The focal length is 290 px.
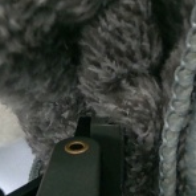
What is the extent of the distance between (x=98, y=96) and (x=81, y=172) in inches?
1.02

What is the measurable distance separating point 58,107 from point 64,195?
0.040m

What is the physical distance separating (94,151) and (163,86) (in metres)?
0.024

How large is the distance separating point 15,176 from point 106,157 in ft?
0.369

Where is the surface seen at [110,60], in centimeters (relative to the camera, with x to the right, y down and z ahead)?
(0.3, -1.0, 7.7)

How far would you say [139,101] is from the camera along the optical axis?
0.077 metres

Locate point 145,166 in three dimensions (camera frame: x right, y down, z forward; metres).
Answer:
(0.013, 0.019, 0.080)

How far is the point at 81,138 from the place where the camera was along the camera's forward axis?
76 mm

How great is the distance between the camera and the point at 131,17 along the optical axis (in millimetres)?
72

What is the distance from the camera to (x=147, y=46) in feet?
0.245

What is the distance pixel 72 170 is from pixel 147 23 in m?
0.041

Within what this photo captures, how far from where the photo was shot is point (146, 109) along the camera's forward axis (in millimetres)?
76

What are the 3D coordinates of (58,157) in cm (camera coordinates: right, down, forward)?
(-0.9, 1.4, 6.9)

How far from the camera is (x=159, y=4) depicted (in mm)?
72

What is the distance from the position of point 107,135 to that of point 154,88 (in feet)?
0.058

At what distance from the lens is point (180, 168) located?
0.241 ft

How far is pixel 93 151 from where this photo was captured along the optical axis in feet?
0.234

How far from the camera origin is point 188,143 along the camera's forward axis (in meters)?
0.072
